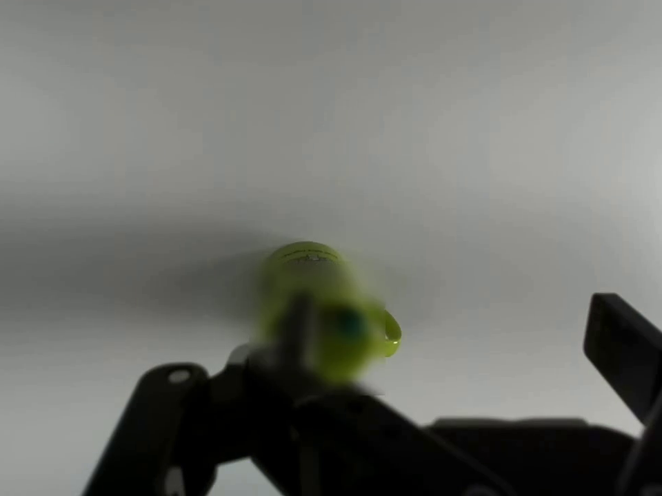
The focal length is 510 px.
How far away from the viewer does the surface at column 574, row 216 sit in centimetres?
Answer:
46.6 cm.
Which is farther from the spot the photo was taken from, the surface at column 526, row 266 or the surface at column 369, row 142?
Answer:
The surface at column 526, row 266.
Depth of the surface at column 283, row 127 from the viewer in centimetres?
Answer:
39.2 cm.
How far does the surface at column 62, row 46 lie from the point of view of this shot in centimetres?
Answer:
34.8 cm.
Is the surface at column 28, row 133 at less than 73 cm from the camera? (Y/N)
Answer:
Y.
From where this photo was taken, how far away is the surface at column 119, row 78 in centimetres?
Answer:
36.1 cm.
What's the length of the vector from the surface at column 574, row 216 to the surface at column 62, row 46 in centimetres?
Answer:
43.7 cm.
